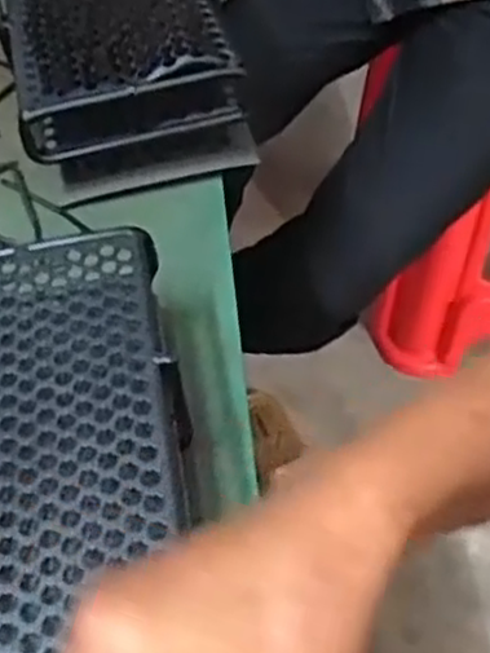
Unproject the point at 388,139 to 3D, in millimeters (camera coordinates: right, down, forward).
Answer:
(138, -180, 862)

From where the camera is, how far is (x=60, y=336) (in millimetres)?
430

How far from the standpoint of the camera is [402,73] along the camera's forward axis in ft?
2.855

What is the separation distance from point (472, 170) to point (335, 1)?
21.8cm

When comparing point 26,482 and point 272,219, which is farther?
point 272,219

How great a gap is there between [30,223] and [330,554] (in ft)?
1.296

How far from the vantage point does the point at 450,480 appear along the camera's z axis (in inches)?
11.35

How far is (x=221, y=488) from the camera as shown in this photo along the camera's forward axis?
0.465 meters

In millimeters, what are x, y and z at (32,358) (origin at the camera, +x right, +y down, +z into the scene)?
(-101, 15, 424)

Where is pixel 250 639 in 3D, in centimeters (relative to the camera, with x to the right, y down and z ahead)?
(0.1, 8.4, 25.2)

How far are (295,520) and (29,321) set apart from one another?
8.51 inches

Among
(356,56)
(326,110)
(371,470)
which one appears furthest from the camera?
(326,110)

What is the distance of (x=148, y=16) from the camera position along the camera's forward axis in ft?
1.827

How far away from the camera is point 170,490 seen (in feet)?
1.252

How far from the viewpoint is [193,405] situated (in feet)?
1.633

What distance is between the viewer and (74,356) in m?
0.423

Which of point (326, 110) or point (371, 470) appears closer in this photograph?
point (371, 470)

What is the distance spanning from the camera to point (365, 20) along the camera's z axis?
0.899m

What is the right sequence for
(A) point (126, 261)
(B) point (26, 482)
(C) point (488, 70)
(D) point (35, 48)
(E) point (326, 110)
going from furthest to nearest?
(E) point (326, 110), (C) point (488, 70), (D) point (35, 48), (A) point (126, 261), (B) point (26, 482)

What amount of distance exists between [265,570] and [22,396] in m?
0.193

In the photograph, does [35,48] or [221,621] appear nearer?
[221,621]

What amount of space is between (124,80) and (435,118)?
1.316 ft

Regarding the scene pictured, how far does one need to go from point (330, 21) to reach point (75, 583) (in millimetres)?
674
